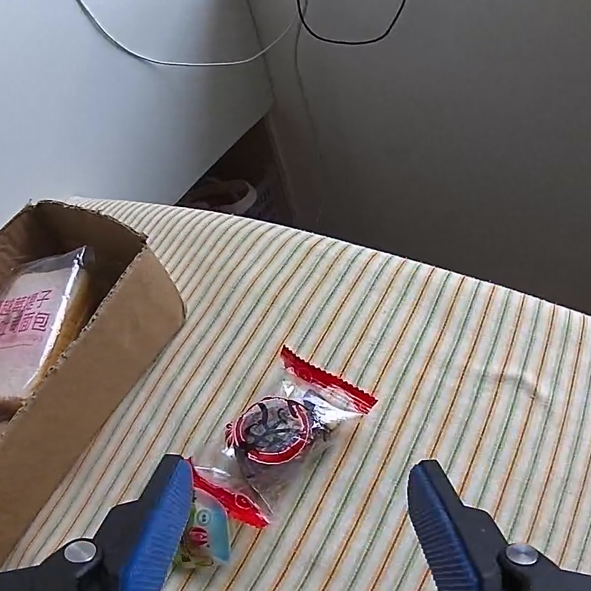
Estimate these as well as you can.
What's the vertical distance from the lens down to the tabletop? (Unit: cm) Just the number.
19.6
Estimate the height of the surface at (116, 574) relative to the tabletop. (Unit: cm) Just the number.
12.4
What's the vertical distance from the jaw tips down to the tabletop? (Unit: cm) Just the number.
6.9
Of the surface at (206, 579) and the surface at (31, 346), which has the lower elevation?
surface at (206, 579)
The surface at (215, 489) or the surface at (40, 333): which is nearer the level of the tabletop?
surface at (215, 489)
